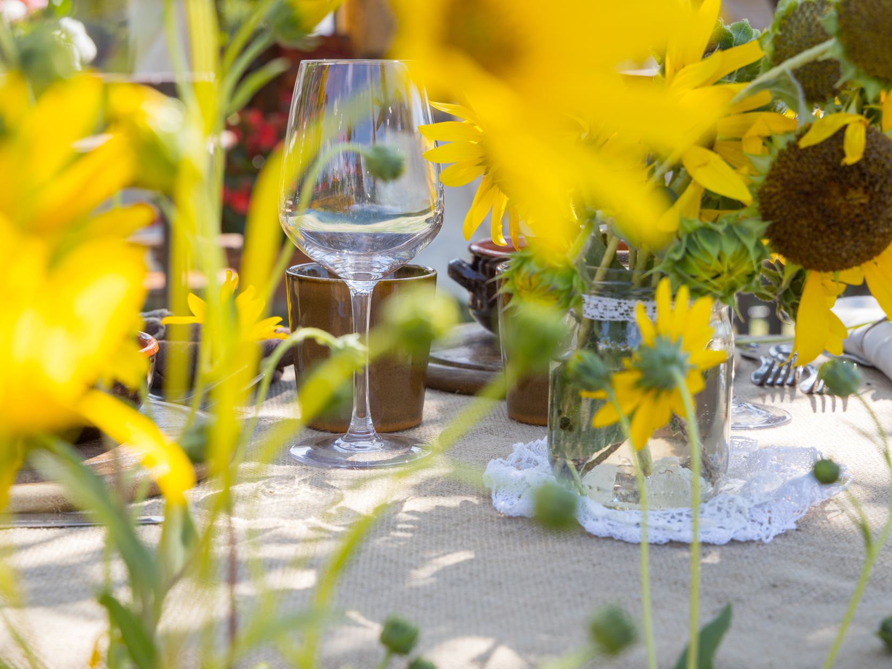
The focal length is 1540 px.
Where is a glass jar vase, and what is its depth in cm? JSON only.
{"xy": [608, 444], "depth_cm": 73.4}
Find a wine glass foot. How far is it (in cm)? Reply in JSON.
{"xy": [359, 452], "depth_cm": 83.6}
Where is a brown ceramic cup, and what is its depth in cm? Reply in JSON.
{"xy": [336, 320], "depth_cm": 91.0}
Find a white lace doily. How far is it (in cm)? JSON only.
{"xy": [722, 519], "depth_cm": 71.2}
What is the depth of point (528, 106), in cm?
45.9
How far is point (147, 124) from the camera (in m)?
0.45
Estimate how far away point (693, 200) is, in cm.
67.5
